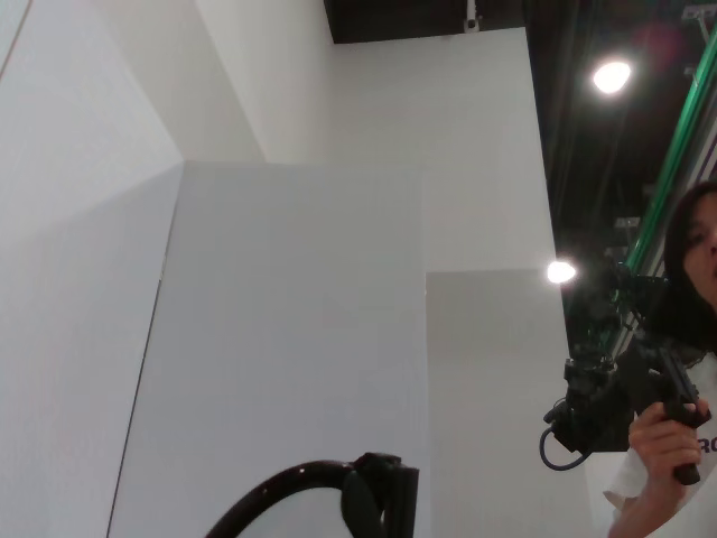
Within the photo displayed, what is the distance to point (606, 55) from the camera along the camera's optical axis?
10.466 feet

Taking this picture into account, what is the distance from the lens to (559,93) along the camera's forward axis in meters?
3.408

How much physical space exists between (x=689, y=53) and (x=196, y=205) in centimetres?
284.8

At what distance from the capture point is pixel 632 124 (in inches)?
137.46

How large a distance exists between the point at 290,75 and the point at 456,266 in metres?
0.740

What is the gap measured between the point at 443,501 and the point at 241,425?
1.024 m

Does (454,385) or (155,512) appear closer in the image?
(155,512)

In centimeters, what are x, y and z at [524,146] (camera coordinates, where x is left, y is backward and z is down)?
(-57.1, -225.5, -41.6)

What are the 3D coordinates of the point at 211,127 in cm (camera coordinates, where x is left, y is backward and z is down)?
(25.3, -123.8, -26.3)

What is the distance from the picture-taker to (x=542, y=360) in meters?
1.879

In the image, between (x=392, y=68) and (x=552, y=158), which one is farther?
(x=552, y=158)

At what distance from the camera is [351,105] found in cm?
246.1

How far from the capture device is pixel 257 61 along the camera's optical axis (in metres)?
1.573

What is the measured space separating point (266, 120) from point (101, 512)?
3.434 feet

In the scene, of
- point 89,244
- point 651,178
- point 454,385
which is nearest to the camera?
point 89,244

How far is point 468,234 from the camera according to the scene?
6.975 ft

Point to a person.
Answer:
(670, 451)

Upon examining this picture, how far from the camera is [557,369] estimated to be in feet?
6.080
